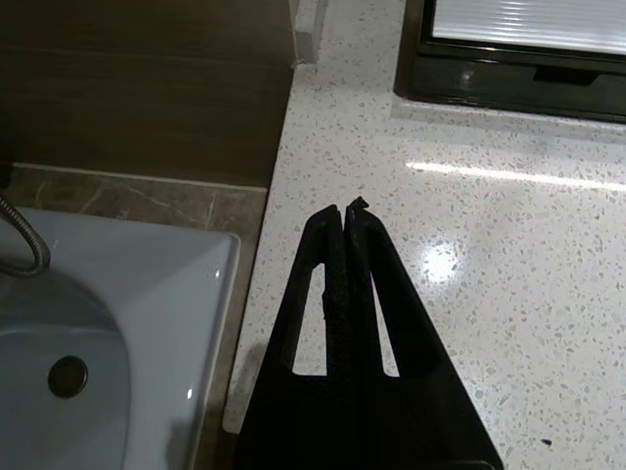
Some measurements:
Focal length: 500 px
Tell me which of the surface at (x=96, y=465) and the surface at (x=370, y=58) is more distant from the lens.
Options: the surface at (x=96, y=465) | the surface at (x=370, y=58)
the surface at (x=96, y=465)
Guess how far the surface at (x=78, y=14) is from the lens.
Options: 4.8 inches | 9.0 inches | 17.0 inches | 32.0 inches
17.0 inches
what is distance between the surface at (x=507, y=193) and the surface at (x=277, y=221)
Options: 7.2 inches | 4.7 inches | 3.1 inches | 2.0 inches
7.2 inches
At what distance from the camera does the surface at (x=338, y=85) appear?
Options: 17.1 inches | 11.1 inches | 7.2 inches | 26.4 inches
17.1 inches
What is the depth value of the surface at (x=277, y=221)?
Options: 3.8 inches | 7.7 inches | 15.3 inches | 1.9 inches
15.3 inches
